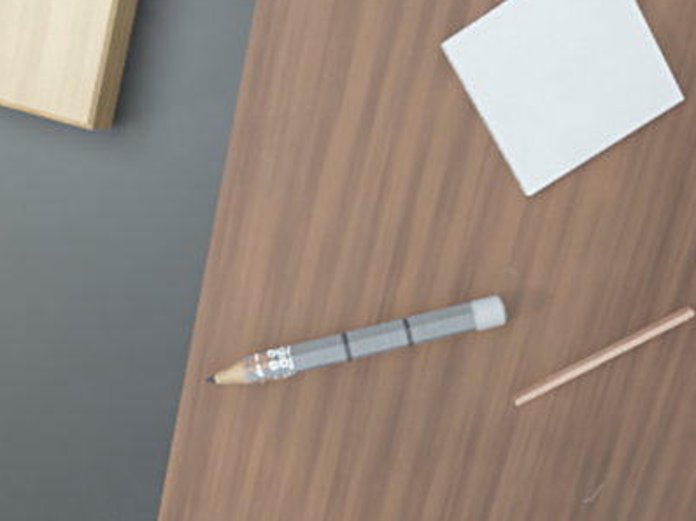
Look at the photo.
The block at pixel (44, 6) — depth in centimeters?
21.4cm

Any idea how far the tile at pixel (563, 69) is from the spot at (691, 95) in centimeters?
4.4cm

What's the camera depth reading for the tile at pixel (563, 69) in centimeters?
25.0cm

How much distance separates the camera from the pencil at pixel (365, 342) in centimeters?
25.5cm

